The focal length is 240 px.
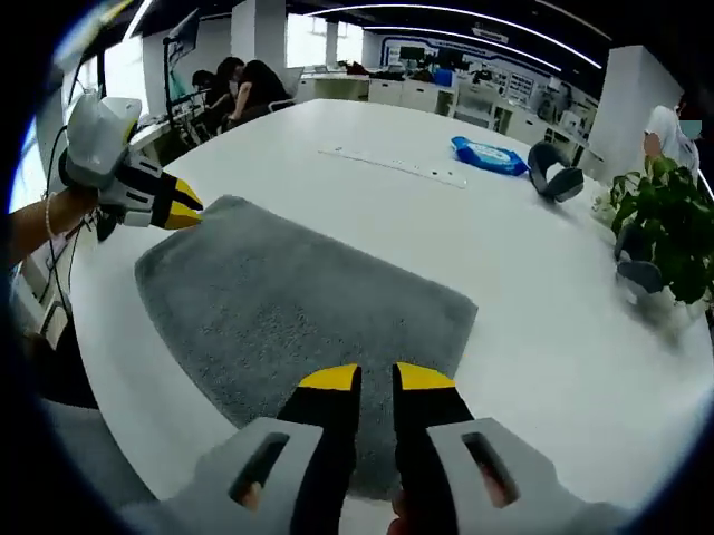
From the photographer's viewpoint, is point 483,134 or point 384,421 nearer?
point 384,421

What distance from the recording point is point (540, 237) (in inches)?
11.46

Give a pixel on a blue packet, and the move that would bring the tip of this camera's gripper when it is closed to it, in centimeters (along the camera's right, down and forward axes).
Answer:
(489, 155), offset (25.5, -28.8, 31.0)

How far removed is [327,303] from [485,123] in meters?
2.647

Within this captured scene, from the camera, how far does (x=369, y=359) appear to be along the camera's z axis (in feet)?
0.543

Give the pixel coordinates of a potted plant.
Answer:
[667, 229]

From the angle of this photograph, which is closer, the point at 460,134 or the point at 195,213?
the point at 195,213

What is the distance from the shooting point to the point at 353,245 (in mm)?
255

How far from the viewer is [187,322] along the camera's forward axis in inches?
6.65

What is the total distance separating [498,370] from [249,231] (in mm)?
298

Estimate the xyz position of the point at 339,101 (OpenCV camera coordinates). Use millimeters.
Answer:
(-129, -697, 866)

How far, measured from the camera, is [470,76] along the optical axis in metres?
2.256

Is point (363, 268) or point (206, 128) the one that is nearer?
point (363, 268)

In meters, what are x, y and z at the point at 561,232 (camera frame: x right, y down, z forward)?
(0.335, -0.048, 0.308)

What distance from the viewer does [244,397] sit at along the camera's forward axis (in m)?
0.135

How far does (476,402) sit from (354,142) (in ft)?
1.683

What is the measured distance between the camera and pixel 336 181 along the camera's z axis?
351mm

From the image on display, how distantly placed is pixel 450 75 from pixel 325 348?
3.639 meters

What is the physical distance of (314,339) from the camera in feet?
0.569
